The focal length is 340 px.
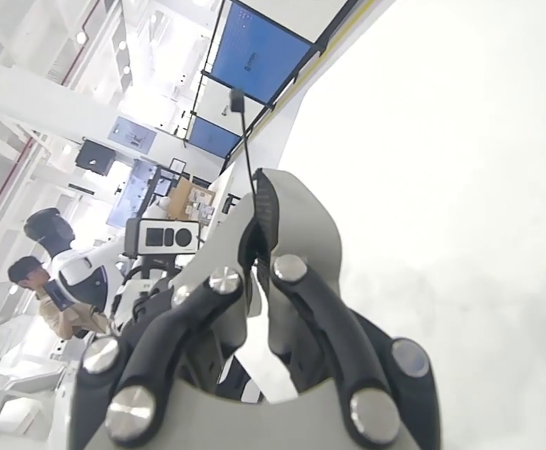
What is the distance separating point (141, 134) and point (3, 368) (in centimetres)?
605.6

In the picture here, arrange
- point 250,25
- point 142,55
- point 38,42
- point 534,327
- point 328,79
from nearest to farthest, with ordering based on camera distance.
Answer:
point 534,327 → point 328,79 → point 250,25 → point 38,42 → point 142,55

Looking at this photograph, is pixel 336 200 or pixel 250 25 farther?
pixel 250 25

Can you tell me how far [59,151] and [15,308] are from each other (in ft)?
12.756

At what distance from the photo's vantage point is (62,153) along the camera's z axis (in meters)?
6.972

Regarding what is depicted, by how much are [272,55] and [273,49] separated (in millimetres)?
86

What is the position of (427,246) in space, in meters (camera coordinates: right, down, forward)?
(0.123, 0.014, 0.252)

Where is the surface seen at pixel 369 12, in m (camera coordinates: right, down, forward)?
(0.753, -1.634, 2.285)

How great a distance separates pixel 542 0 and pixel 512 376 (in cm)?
26.2

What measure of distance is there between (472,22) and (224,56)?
379.1 centimetres

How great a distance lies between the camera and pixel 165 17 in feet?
22.351

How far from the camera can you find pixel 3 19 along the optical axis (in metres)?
5.138

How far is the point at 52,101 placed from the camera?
4.888 meters

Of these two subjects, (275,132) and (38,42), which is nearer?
(275,132)

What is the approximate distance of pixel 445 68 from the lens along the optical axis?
29.9 centimetres

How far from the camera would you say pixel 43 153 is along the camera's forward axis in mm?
6812

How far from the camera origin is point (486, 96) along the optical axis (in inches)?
9.66

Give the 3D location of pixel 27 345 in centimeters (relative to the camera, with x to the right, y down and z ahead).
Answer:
(-531.2, 256.8, 693.8)

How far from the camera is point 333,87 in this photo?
576 mm

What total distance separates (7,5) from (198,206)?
21.698 ft

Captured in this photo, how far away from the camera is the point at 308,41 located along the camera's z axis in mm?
3044

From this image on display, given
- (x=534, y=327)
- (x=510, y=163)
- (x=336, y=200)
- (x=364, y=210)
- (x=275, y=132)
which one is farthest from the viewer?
(x=275, y=132)

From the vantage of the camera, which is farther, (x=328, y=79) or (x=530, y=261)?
(x=328, y=79)
